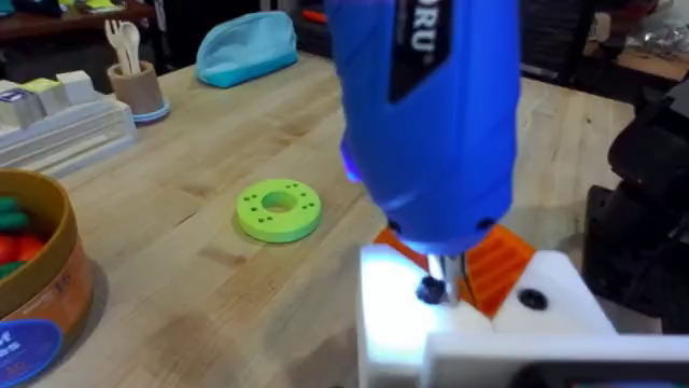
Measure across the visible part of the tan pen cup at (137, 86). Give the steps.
Physical size ≈ 5.6 cm
Endpoints: (115, 93), (157, 81)
Size in the image = √((157 − 115)² + (93 − 81)²) = 44 px
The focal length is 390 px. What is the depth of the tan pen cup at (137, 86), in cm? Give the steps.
Depth = focal length × physical size / size in the image = 390 × 5.6 / 44 = 49.6 cm
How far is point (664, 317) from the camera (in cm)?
36.0
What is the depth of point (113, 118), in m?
0.488
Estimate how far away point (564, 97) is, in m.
0.776
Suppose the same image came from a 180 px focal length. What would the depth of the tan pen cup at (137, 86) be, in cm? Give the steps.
Depth = focal length × physical size / size in the image = 180 × 5.6 / 44 = 22.9 cm
